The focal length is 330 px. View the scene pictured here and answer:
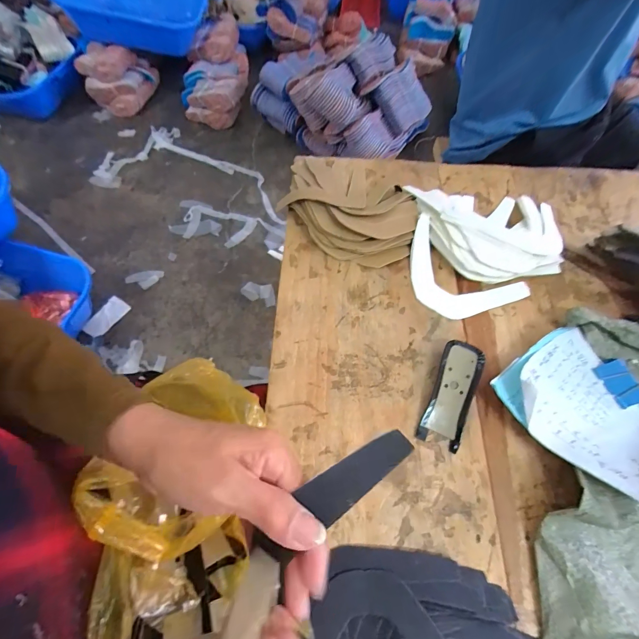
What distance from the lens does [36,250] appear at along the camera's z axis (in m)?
1.10

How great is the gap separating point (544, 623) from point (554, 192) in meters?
0.54

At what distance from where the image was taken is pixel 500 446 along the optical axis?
35.2 centimetres

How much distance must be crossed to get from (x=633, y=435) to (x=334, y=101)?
153.7 centimetres

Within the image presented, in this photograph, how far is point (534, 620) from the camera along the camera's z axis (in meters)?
0.29

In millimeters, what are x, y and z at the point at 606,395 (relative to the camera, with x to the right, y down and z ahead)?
(323, 85, 373)

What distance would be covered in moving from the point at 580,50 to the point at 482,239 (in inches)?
18.09

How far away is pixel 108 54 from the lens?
1.50m

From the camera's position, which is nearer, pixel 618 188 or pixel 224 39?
pixel 618 188

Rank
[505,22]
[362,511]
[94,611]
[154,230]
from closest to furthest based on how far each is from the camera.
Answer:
1. [94,611]
2. [362,511]
3. [505,22]
4. [154,230]

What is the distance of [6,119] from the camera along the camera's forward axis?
155.1 centimetres

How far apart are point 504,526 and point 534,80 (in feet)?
2.60

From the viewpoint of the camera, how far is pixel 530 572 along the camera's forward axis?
0.995 feet

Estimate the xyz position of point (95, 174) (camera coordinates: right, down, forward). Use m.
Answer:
(-0.995, -0.643, 1.479)

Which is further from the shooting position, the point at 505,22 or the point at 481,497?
the point at 505,22

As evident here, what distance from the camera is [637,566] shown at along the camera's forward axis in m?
0.30

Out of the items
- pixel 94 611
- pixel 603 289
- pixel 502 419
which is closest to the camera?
pixel 94 611

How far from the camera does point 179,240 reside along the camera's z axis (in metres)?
1.33

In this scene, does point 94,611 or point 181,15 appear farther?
point 181,15

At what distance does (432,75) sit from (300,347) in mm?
2357

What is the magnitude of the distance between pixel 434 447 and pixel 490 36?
811 millimetres

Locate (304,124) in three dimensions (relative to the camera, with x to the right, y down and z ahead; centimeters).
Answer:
(-7.1, -93.8, 160.2)

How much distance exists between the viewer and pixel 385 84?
1.45m
